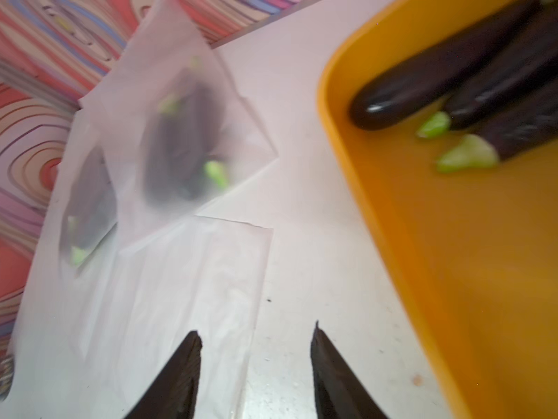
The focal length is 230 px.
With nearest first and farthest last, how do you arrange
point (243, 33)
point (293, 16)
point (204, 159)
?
1. point (204, 159)
2. point (293, 16)
3. point (243, 33)

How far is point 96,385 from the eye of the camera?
32.6cm

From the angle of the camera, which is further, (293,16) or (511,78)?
(293,16)

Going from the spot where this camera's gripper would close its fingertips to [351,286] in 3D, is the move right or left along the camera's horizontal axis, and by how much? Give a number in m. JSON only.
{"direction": "right", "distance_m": 0.072}

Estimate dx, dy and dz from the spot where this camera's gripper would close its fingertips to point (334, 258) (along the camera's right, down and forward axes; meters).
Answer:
(0.059, -0.007, 0.132)

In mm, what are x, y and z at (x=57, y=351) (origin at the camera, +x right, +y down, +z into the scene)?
(-408, 244, 393)

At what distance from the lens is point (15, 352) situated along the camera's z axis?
0.462m

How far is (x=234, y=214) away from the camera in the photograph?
11.27 inches

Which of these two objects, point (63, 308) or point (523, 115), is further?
point (63, 308)

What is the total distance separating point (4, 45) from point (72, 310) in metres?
0.560

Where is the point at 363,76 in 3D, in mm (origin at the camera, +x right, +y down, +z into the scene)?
(74, -111, 217)

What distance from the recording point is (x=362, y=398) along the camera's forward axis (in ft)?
0.215

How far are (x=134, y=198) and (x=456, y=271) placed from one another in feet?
1.207

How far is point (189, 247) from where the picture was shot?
12.05 inches

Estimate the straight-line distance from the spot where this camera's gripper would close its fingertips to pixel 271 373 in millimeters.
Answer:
165

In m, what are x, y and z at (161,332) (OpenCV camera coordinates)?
(-0.155, 0.151, 0.296)

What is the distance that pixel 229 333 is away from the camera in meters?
0.254

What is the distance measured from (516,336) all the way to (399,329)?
0.215ft

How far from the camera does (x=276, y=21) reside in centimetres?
33.8

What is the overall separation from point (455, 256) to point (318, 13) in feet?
0.993

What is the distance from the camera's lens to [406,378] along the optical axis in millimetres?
187

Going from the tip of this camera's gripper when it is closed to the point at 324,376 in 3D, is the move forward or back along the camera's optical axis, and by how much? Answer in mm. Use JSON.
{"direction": "back", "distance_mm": 19}

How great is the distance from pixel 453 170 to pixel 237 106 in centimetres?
25.9

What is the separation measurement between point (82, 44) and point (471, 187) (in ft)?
2.219

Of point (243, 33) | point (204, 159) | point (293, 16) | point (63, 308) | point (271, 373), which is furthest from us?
point (63, 308)

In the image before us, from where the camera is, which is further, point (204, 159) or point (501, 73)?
point (204, 159)

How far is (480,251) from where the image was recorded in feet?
0.605
